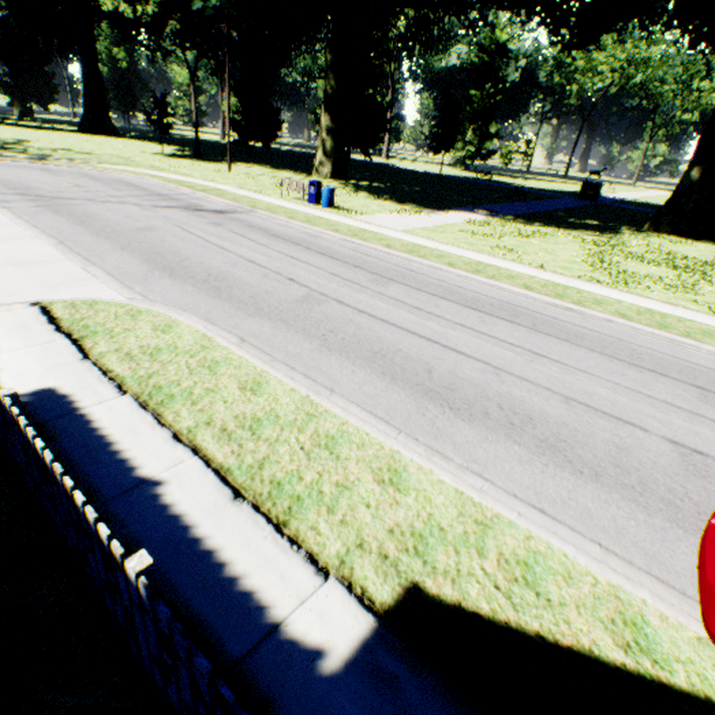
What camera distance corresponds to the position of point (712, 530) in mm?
4434

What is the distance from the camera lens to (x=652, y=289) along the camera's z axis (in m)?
15.4

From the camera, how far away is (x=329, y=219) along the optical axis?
19.8 meters

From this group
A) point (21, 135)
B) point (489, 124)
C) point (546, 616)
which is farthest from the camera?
point (489, 124)

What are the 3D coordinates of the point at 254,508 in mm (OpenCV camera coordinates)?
(-1102, 1606, 4661)

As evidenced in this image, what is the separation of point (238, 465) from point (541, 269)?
1400 centimetres

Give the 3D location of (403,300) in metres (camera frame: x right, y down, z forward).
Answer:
(1.18, -1.48, 11.35)

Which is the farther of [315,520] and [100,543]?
[315,520]

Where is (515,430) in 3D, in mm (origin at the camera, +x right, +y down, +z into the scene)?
(2401, 1107, 6719)

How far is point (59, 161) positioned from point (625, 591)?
34172 mm

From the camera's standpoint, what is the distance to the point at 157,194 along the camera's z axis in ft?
69.3

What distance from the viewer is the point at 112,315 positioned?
329 inches

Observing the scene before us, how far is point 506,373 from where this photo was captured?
838 cm

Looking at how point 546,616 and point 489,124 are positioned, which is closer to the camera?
point 546,616

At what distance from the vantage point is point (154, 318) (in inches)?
334

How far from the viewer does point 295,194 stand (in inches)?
1033

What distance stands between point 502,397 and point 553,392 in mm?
1096

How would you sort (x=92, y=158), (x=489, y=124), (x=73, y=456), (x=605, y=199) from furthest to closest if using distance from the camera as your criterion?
(x=489, y=124) → (x=605, y=199) → (x=92, y=158) → (x=73, y=456)

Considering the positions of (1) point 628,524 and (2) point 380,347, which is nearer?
(1) point 628,524

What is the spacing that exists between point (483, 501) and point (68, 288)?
9473 millimetres

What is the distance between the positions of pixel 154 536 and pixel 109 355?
3.95 metres

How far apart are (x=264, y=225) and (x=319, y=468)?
14310mm

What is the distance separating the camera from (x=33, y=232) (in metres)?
12.9
